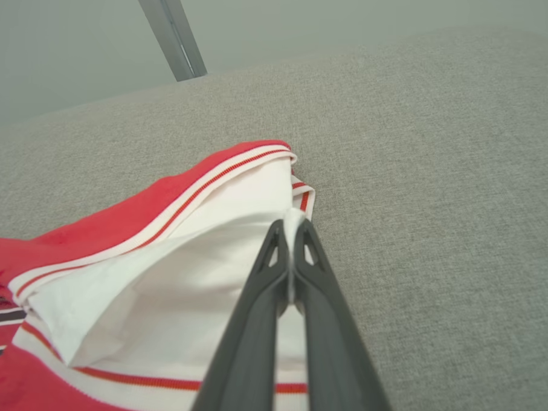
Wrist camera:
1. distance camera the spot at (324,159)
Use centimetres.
20.8 centimetres.
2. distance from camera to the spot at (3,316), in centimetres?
16.0 centimetres.
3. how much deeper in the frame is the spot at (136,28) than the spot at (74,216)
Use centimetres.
37.1 centimetres.
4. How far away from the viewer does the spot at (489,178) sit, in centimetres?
17.5 centimetres.
